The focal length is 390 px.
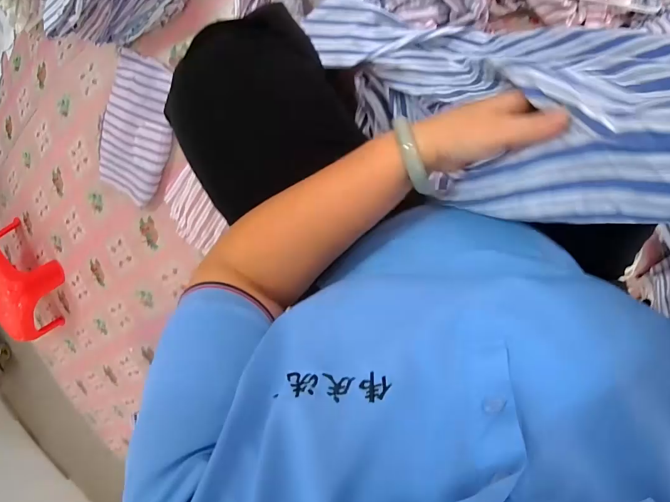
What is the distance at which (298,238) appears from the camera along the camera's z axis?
0.306 m

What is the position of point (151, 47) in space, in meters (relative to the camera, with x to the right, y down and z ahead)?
(-0.469, -0.449, 0.746)

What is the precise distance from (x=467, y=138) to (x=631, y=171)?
0.125m

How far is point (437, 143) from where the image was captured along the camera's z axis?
0.920ft

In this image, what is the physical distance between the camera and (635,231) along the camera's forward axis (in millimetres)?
342

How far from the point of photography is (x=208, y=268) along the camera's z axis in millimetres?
299

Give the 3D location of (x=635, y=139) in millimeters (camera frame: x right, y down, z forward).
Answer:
(169, -64, 164)

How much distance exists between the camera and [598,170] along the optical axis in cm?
20.6

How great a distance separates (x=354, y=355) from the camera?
0.205 metres

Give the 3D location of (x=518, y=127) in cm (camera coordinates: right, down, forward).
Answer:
(12.9, -8.9, 24.3)

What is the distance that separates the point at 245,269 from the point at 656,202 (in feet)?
0.978

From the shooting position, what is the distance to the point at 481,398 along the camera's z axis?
174 mm

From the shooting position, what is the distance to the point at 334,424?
0.169m

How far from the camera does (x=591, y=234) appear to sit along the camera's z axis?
362 mm
